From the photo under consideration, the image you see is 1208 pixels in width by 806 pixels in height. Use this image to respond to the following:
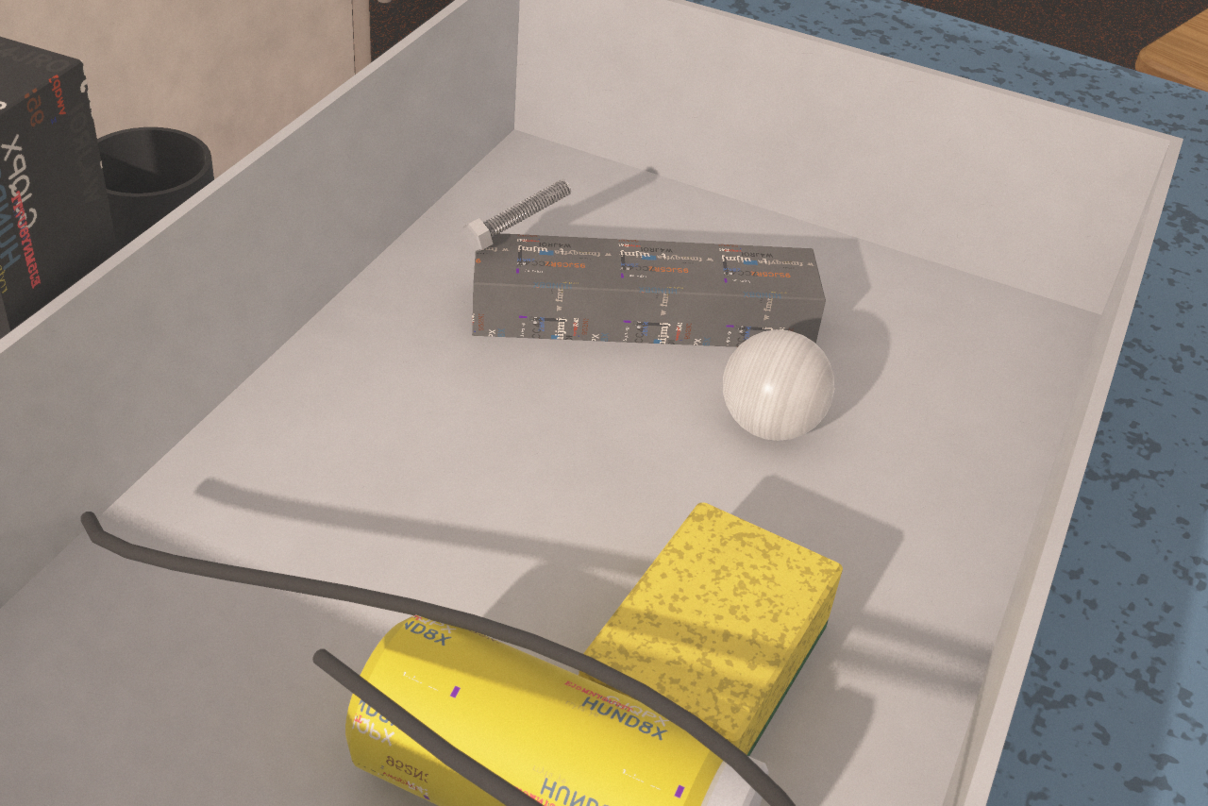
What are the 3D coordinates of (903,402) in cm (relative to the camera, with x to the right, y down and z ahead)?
(16.0, 0.0, 74.6)

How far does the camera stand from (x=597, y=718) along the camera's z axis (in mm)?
500

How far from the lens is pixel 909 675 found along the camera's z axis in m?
0.608

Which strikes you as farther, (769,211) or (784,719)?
(769,211)

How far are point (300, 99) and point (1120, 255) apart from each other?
0.892 m

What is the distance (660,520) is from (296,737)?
19.9 centimetres

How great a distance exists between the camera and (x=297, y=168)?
0.695 metres

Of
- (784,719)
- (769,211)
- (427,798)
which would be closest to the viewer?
(427,798)

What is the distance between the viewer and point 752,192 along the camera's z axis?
2.868 feet

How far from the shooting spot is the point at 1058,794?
0.571 metres

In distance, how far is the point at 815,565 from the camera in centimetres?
59.6

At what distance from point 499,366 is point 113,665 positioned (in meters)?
0.254

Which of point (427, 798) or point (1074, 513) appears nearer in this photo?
point (427, 798)

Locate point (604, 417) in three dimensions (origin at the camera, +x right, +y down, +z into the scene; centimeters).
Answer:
(0.0, 0.7, 71.8)

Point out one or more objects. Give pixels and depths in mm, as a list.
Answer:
- box [643,291]: 743 mm
- ball [778,385]: 678 mm

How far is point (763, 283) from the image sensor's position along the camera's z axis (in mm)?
756

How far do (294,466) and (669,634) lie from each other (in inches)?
8.53

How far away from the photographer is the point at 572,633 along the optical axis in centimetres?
61.0
